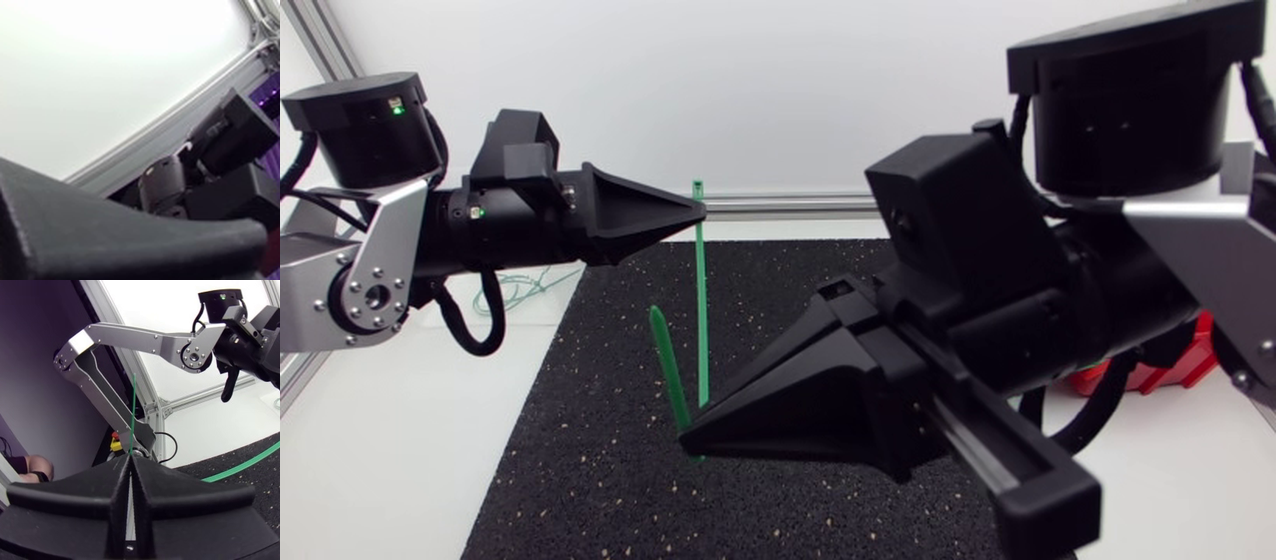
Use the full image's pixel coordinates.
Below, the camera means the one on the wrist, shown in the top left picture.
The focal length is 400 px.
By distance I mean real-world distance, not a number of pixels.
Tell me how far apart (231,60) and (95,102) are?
1.102 ft

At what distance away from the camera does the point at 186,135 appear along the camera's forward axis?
0.886 m

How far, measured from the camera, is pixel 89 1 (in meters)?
0.800

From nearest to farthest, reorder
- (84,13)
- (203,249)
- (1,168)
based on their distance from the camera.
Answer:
(203,249), (1,168), (84,13)

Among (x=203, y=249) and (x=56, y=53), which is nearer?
(x=203, y=249)

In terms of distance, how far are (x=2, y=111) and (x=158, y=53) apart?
0.362 metres

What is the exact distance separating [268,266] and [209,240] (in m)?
2.738

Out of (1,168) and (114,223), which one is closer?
(114,223)

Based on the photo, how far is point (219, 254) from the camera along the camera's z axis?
0.158 ft

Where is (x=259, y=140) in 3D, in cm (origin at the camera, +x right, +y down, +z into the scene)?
(8.6, 0.4, 27.6)

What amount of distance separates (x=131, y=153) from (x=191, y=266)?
0.817 metres

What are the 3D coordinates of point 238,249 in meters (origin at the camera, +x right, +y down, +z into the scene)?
(0.013, 0.014, 0.049)

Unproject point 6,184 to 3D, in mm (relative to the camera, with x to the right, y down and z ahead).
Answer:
(-26, 9, 77)

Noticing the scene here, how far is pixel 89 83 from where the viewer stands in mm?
842

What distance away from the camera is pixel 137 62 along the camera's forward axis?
85.6 cm

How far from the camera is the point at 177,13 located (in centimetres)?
85.2

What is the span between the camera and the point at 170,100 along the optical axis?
894 millimetres

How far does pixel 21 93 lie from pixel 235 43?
504 millimetres

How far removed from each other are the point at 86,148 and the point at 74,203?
2.671 ft

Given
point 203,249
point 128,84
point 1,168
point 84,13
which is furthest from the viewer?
point 128,84

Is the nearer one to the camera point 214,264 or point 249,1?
point 214,264

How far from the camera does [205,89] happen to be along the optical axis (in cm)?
87.5

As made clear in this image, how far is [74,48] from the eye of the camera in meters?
0.816
